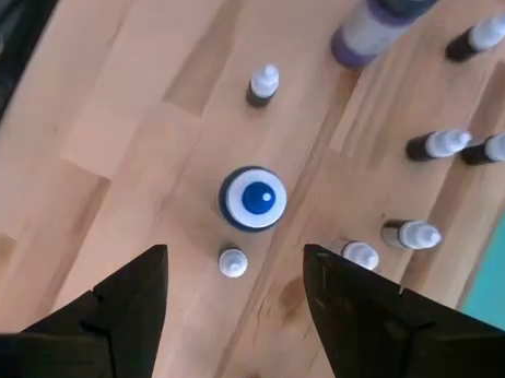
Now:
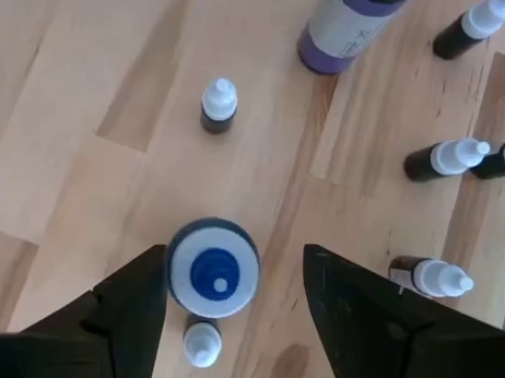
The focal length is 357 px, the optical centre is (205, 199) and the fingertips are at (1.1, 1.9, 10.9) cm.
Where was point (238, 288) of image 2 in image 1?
[274, 206]
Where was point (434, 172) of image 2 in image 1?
[426, 154]
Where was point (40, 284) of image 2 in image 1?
[109, 214]
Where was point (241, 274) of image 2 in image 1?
[276, 199]
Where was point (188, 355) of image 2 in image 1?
[224, 266]
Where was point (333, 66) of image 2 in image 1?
[359, 61]
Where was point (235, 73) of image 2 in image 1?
[278, 61]
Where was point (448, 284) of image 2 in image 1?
[423, 237]
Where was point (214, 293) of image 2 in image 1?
[257, 210]
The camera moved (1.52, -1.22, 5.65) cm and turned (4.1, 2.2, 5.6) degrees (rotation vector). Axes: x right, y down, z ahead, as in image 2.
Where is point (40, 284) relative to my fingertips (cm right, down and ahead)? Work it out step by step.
Same point in image 1: (109, 214)
Lens distortion: small
With the camera's turn undone = (109, 214) rotated by (-4.1, -2.2, -5.6) degrees = (97, 250)
Shift in x = 97 - 40 = 57 px
Pixels from centre = 97 - 205 = -108 px
Depth = (focal length * move right - pixels from centre * move ahead) / shift = (357 * 1.52 - (-108) * 5.65) / 57 = (542.64 - (-610.2)) / 57 = 1152.84 / 57 = 20.2 cm
Right of the camera = (x - centre x) * depth / focal length = (40 - 205) * 20.2 / 357 = -9.3 cm
Down from the camera = (y - centre y) * depth / focal length = (284 - 199) * 20.2 / 357 = 4.8 cm
From the fingertips = (right, down, depth) - fingertips = (-9.3, 4.8, 20.2) - (1.1, 1.9, 10.9) = (-10.4, 2.9, 9.3) cm
Would closing now pinch that exact spot? no
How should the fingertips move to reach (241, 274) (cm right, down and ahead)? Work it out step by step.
Same point in image 1: (276, 199)
Lens distortion: small
With the camera's turn undone = (276, 199) rotated by (-4.1, -2.2, -5.6) degrees = (263, 218)
Shift in y = 218 - 274 = -56 px
Pixels from centre = 218 - 199 = 19 px
Depth = (focal length * move down - pixels from centre * move ahead) / shift = (357 * (-1.22) - 19 * 5.65) / (-56) = (-435.54 - 107.35) / (-56) = -542.89 / (-56) = 9.7 cm
Right of the camera = (x - centre x) * depth / focal length = (241 - 205) * 9.7 / 357 = 1.0 cm
Down from the camera = (y - centre y) * depth / focal length = (274 - 199) * 9.7 / 357 = 2.0 cm
From the fingertips = (right, down, depth) - fingertips = (1.0, 2.0, 9.7) - (1.1, 1.9, 10.9) = (-0.1, 0.1, -1.2) cm
Would closing now pinch that exact spot? yes
